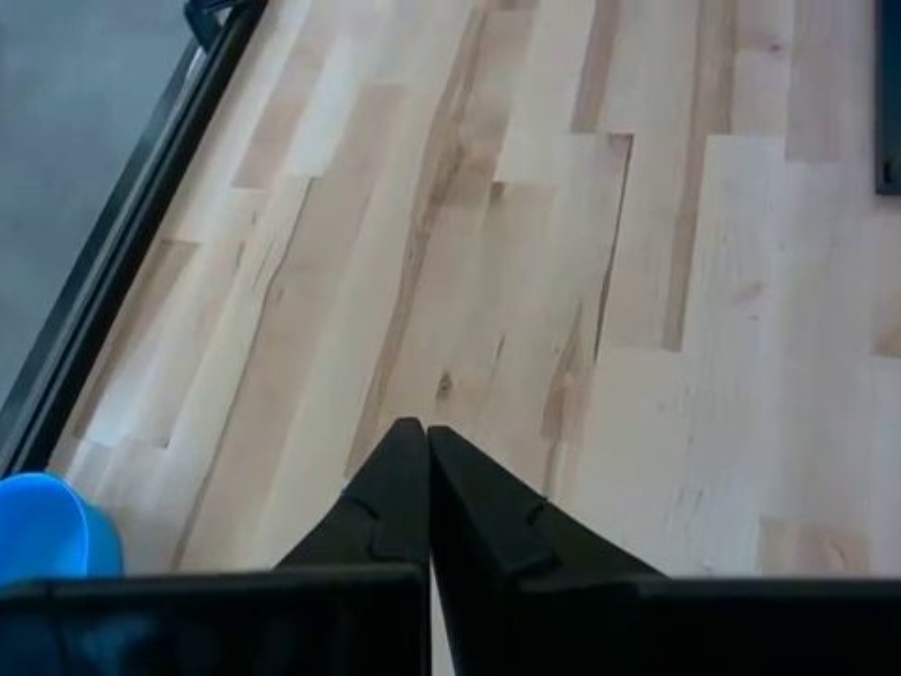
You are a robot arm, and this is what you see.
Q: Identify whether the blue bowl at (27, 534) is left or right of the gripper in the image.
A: left
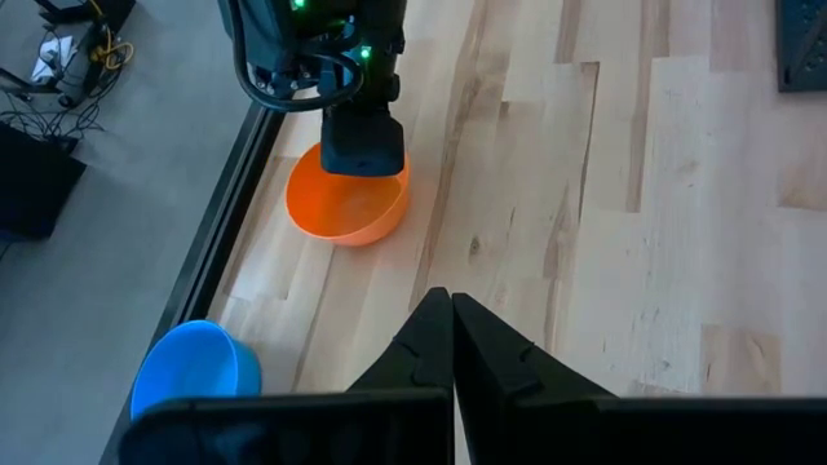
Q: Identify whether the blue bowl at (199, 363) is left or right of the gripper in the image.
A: left
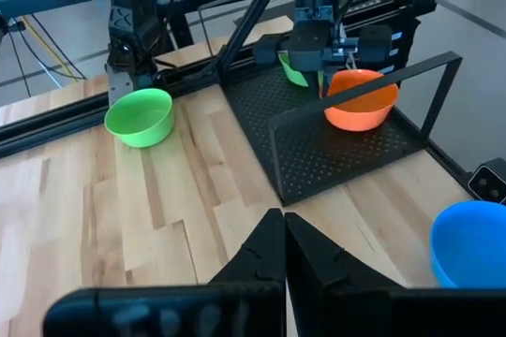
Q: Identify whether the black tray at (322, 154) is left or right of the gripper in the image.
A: right
